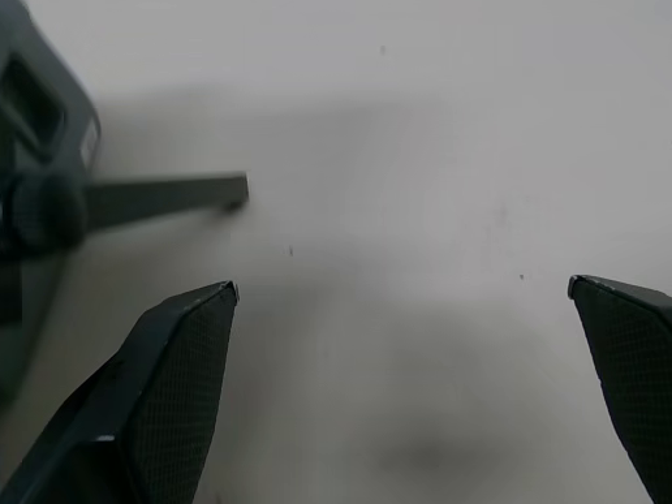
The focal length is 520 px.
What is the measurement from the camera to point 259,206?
156 mm

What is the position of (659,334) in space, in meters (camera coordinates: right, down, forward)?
(0.047, 0.012, 0.072)

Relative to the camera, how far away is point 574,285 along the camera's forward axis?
0.102 metres

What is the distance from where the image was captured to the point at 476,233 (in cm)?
14.4

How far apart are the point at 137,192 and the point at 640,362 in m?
0.101

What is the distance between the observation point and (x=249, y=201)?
0.157 m

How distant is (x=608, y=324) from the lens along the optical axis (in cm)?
8.8

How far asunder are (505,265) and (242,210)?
78mm

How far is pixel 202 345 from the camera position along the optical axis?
3.23 inches

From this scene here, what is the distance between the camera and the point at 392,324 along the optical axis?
0.130 m

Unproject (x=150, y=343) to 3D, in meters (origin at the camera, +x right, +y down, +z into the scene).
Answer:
(-0.026, 0.013, 0.071)

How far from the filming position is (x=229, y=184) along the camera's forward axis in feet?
0.483

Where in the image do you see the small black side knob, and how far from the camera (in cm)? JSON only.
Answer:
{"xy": [17, 209], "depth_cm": 7.4}
